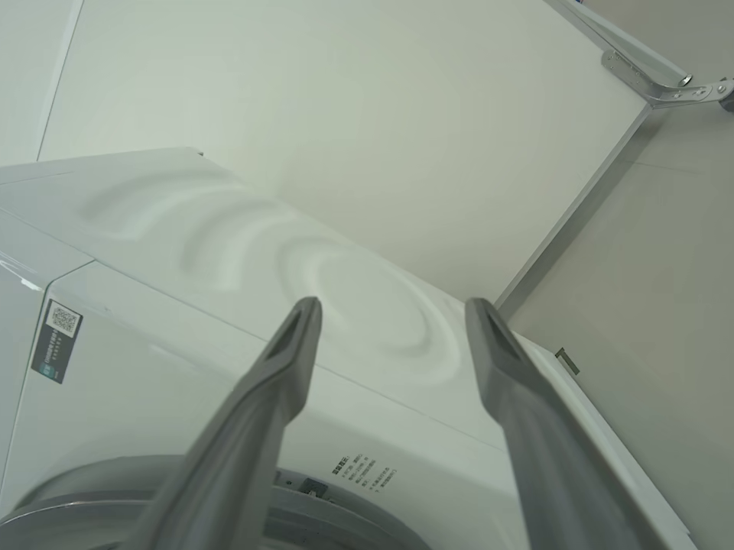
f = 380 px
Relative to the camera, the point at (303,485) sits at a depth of 11.7 in.
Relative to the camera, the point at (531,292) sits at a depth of 39.6 in.
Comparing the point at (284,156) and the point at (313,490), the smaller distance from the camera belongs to the point at (313,490).
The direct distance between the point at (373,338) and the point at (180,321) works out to 8.1 in.
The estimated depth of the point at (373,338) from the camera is 16.5 in.
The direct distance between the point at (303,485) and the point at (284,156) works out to 28.7 in.
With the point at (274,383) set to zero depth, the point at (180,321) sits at 7.8 in.
